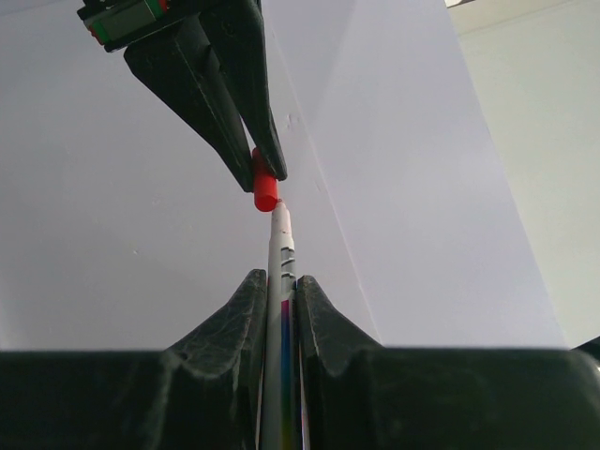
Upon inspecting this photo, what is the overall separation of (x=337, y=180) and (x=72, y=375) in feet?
2.361

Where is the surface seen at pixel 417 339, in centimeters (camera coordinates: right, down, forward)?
(21.8, 21.3, 75.1)

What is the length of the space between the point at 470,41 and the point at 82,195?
0.807m

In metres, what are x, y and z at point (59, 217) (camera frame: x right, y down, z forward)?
(-0.401, -0.012, 0.661)

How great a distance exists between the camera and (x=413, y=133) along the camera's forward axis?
76.9 cm

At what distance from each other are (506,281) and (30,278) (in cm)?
85.1

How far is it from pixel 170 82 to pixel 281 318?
110 mm

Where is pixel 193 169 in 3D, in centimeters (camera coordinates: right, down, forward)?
(-18.5, -9.7, 70.0)

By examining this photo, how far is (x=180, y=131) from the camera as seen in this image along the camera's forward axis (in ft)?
2.299

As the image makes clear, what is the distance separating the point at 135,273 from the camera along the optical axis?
67.8cm

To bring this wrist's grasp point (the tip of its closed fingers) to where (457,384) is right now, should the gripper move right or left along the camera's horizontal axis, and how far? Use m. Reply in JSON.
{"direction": "right", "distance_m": 0.019}

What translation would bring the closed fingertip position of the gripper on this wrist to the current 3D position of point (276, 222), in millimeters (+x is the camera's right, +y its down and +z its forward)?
(-3, -21, 14)

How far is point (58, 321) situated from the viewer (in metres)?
0.654

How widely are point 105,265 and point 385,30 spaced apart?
66.3 centimetres

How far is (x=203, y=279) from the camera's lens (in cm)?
69.7

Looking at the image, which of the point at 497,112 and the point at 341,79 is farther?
the point at 497,112

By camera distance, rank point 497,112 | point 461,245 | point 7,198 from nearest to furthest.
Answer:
point 7,198
point 461,245
point 497,112

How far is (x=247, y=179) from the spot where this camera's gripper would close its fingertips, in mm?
66

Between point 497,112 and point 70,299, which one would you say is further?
point 497,112

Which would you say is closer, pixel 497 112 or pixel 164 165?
pixel 164 165

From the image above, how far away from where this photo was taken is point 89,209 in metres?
0.670

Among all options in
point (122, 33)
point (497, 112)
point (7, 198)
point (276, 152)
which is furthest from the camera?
point (497, 112)

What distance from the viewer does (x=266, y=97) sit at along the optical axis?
0.174 m

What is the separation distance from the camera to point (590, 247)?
862 millimetres

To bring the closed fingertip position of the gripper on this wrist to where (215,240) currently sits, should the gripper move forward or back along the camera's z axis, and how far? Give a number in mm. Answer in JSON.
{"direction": "forward", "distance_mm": 553}

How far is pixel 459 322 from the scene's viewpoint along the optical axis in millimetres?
765

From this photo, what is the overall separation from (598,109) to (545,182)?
21.4cm
